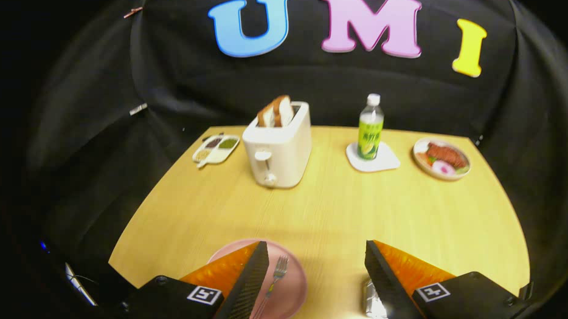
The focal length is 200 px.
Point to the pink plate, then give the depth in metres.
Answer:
[289, 295], 0.258 metres

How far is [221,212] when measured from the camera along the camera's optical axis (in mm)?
457

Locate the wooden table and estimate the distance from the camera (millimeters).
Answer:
(337,216), 401 millimeters

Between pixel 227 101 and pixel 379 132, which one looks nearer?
pixel 379 132

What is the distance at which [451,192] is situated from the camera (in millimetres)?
384

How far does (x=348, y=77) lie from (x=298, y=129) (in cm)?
34.2

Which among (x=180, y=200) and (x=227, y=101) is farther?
(x=227, y=101)

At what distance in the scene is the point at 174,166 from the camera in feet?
2.244

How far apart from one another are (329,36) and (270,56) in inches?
8.59

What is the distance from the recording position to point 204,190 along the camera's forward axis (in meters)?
0.540

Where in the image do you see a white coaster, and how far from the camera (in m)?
[374, 158], 0.536 m

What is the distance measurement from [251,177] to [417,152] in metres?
0.514

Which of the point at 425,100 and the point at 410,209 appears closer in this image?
the point at 410,209

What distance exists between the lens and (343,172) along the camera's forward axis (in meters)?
0.530

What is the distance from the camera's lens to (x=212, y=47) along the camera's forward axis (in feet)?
2.021

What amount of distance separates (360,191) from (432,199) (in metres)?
0.188

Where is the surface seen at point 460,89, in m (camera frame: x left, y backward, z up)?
(-0.666, -0.501, 0.341)

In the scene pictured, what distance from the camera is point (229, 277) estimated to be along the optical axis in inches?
3.64

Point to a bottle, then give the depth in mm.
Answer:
(370, 128), 461 mm

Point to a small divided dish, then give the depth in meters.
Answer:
(216, 148), 0.733 meters

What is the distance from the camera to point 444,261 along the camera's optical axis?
23.6cm

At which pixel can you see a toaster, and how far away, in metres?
(278, 146), 0.426 metres

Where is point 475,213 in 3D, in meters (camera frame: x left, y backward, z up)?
(-0.465, -0.301, -0.150)
